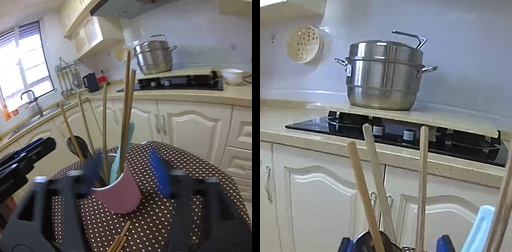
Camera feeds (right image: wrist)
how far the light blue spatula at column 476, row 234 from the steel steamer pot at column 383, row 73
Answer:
Roughly 757 mm
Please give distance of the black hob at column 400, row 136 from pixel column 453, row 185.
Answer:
Roughly 243 mm
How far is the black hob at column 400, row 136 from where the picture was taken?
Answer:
Roughly 817 mm
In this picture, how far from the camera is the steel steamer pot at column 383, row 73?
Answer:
Roughly 901 mm
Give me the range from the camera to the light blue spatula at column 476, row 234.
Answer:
Roughly 200 mm
